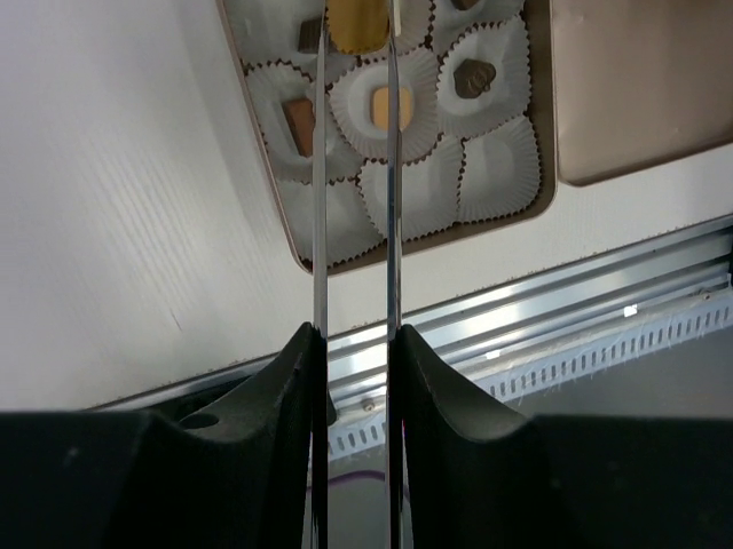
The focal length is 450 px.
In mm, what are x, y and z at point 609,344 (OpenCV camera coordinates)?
(243, 68, 447)

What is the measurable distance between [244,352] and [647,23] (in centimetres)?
39.9

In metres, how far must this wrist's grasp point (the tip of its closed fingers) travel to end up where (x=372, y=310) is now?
0.23

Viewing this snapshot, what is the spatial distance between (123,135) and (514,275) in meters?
0.32

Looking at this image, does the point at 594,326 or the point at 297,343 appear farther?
the point at 594,326

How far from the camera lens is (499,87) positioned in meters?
0.32

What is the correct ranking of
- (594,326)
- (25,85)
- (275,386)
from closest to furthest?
(275,386)
(25,85)
(594,326)

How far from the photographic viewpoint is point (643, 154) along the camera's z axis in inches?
14.68

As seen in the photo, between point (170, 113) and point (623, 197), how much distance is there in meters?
0.36

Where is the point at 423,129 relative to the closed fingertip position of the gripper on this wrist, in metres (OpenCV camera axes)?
(0.041, -0.118, 0.153)

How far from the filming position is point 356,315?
0.38m

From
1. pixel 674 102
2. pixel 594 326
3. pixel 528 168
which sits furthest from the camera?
pixel 594 326

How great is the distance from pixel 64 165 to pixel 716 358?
0.64 meters

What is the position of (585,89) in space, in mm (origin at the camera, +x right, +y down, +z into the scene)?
(167, -143, 341)

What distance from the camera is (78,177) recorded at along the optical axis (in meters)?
0.29

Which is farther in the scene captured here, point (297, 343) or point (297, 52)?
point (297, 52)

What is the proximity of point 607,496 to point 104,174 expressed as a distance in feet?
1.09

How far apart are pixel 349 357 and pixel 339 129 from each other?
0.19m

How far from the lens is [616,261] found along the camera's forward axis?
0.41 metres

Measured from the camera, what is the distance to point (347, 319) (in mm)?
375

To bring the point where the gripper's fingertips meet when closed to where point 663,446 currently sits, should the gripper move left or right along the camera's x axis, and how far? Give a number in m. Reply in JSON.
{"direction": "right", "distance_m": 0.025}

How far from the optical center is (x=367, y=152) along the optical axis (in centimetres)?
29.6

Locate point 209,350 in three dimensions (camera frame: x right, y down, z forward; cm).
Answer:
(-12.7, 5.9, 35.9)

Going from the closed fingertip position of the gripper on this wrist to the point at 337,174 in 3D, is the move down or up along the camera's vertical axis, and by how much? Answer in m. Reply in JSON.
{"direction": "up", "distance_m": 0.087}

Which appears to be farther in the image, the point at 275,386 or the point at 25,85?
the point at 25,85

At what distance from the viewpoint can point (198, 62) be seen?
279mm

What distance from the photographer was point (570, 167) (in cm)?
36.3
